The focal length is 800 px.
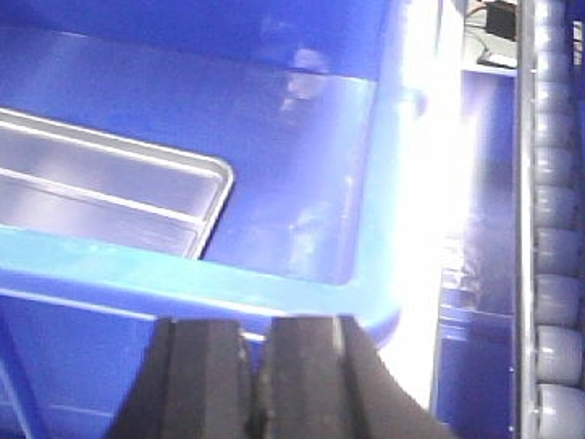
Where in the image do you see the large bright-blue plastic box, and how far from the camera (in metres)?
[214, 2], 0.545 metres

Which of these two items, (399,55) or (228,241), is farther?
(228,241)

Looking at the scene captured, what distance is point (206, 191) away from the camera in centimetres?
50.2

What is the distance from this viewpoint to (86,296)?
0.259m

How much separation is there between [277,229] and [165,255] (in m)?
0.229

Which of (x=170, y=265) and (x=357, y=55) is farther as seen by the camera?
(x=357, y=55)

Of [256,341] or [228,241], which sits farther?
[228,241]

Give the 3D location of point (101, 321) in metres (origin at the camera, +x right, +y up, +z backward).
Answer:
(-0.068, -0.036, -0.284)

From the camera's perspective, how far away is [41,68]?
0.562 m

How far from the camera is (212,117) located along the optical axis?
54.4cm

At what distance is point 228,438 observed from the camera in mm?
89

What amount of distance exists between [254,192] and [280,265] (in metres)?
0.058

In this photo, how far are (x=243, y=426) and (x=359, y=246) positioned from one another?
0.178 meters

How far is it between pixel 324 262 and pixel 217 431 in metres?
0.385

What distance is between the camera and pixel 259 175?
20.23 inches

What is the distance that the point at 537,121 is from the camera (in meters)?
0.579

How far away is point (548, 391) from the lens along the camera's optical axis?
0.438m

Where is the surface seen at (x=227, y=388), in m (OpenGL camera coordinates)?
(-0.008, -0.020, -0.097)
